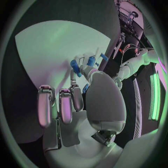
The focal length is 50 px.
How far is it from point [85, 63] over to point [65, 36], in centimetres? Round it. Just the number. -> 9
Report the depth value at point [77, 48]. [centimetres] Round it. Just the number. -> 10
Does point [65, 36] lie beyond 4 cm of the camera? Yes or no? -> Yes
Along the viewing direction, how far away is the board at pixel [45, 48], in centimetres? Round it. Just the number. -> 5
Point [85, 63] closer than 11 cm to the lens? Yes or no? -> No
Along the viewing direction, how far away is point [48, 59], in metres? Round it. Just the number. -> 0.07
